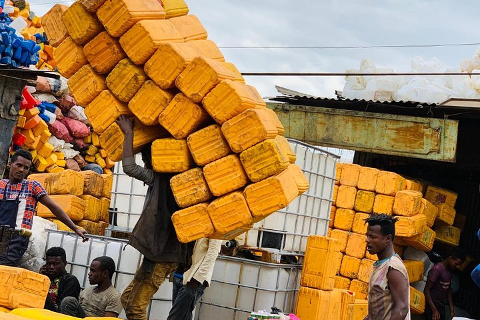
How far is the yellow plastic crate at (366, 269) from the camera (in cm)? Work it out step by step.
Edges: (368, 259), (361, 281)
Real size ~ 34.8 cm
Apparent size = sqrt((368 - 361)**2 + (281 - 259)**2) = 23 px
Focal length ~ 700 px
Depth = focal length * real size / apparent size = 700 * 34.8 / 23 = 1059.1 cm
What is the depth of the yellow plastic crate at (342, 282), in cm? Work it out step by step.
Edges: (334, 280), (350, 284)
Real size ~ 24.2 cm
Apparent size = sqrt((350 - 334)**2 + (284 - 280)**2) = 16 px
Depth = focal length * real size / apparent size = 700 * 24.2 / 16 = 1058.8 cm
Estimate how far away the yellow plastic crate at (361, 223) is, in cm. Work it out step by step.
Edges: (362, 212), (358, 233)
Real size ~ 32.7 cm
Apparent size = sqrt((362 - 358)**2 + (233 - 212)**2) = 21 px
Depth = focal length * real size / apparent size = 700 * 32.7 / 21 = 1090.0 cm
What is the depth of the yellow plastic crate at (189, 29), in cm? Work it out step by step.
Edges: (167, 19), (207, 37)
Real size ~ 41.6 cm
Apparent size = sqrt((207 - 167)**2 + (37 - 19)**2) = 44 px
Depth = focal length * real size / apparent size = 700 * 41.6 / 44 = 661.8 cm
